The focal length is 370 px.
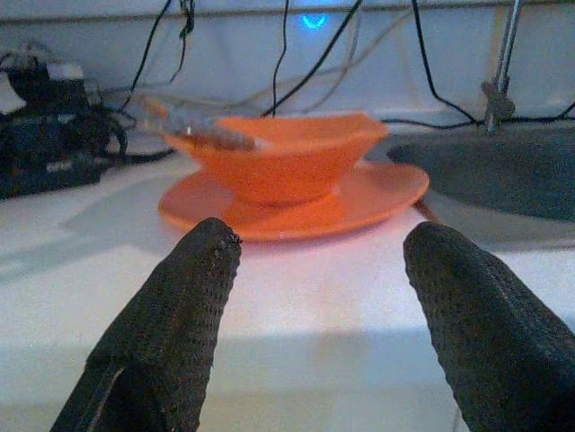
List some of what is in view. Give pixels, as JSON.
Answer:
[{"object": "bowl", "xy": [280, 162]}]

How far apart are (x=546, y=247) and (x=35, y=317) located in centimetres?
31.9

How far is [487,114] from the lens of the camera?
2.043 feet

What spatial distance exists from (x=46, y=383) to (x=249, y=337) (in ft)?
0.364

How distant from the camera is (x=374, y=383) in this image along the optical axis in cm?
18.8

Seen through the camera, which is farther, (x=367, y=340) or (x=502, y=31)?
(x=502, y=31)

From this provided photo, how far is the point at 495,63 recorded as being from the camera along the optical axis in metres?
0.638

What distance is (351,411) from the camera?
0.668 feet

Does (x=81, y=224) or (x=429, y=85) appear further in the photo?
(x=429, y=85)

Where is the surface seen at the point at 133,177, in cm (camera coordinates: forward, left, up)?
(45.5, 19.7, 4.8)

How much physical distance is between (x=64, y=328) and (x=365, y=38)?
609 mm

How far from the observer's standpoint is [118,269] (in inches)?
9.69

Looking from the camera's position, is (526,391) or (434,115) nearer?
(526,391)

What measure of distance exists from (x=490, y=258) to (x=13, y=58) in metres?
0.776

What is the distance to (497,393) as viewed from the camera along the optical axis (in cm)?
6.2

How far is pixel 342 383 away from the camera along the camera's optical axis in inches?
7.38

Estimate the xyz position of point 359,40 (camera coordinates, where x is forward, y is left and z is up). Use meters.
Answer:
(0.618, -0.118, 0.300)

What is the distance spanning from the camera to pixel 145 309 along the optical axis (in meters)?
0.066
